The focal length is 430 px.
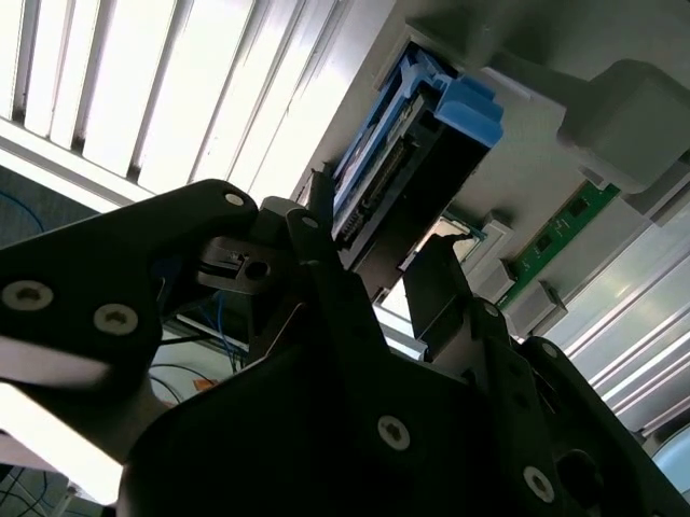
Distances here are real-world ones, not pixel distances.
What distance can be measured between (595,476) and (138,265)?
9.8 centimetres

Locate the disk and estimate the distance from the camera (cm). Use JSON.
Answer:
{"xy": [431, 141], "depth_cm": 11.3}

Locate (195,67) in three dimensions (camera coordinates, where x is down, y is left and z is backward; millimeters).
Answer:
(-114, 89, -256)

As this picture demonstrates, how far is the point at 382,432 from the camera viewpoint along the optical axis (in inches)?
2.47

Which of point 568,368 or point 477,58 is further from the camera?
point 477,58

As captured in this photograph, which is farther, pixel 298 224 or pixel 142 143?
pixel 142 143

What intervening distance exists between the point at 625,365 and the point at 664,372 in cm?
3.2

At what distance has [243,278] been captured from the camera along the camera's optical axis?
0.107 meters

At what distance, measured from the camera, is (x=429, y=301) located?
0.135 metres

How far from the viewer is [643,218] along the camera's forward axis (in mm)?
274

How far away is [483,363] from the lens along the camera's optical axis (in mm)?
91

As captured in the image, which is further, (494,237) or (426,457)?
(494,237)

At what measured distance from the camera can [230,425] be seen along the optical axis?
0.062 meters

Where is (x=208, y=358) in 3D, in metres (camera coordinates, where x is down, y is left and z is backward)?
(0.320, 0.422, -1.331)

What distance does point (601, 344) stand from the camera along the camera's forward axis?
1.094ft

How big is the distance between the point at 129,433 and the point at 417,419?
0.145 ft

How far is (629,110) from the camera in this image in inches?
4.50
